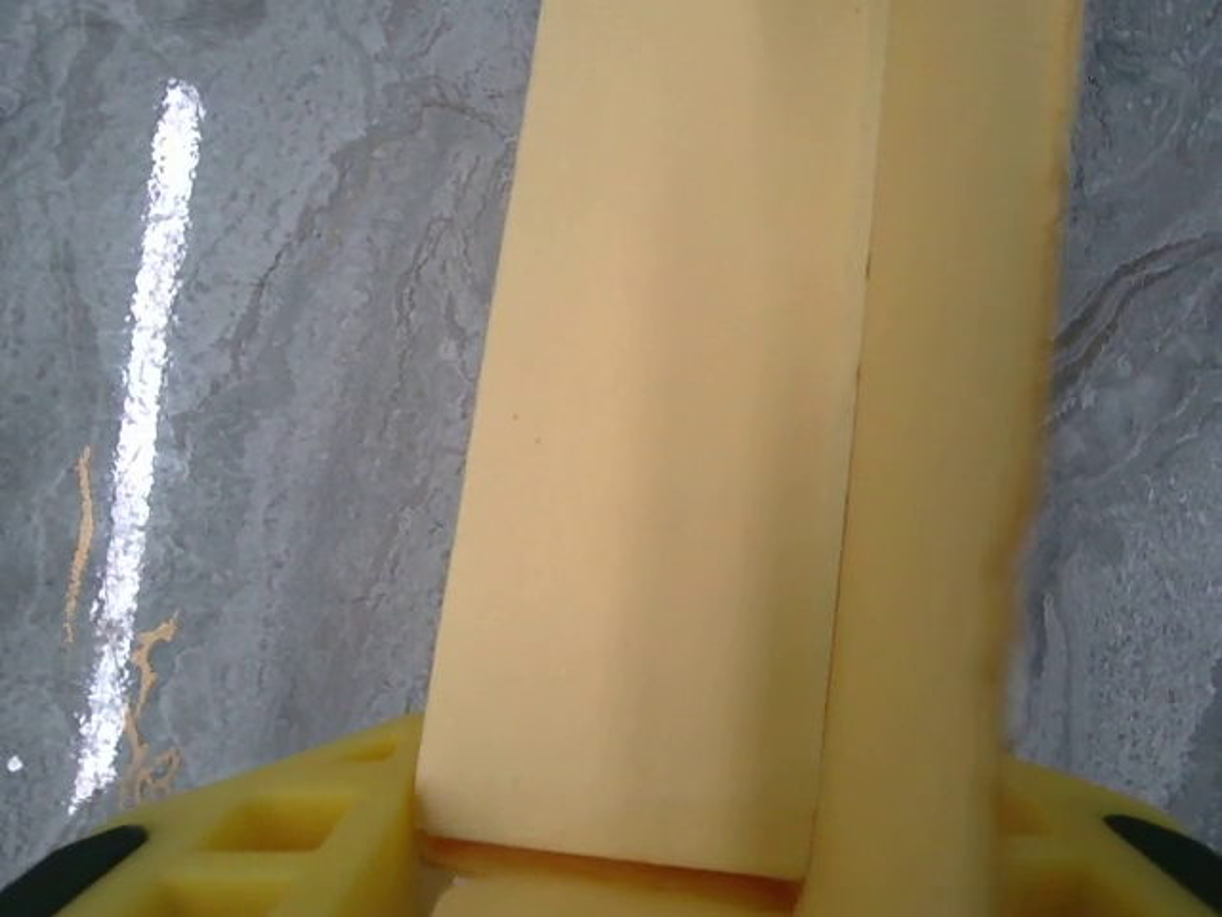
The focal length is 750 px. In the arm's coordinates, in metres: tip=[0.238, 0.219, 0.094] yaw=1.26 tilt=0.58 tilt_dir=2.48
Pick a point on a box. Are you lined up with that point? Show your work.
Box: pixel (669, 421)
Going straight down, the gripper lands at: (622, 741)
Error right in the image ≈ 0.000 m
Error up in the image ≈ 0.037 m
Image right, in the arm's axes = (cos(yaw), sin(yaw)) = (cos(1.26), sin(1.26)) = (0.306, 0.952)
Image up, in the arm's axes = (-sin(yaw), cos(yaw)) = (-0.952, 0.306)
Move = error right × image right + error up × image up = 0.000 × (0.306, 0.952) + 0.037 × (-0.952, 0.306) = (-0.035, 0.011) m
Goal = tip + move = (0.238, 0.219) + (-0.035, 0.011) = (0.203, 0.230) m
Distance to move = √((-0.035)² + 0.011²) = 0.037 m
Lined up (within 0.02 m)? 0.037 ≥ 0.02, so no
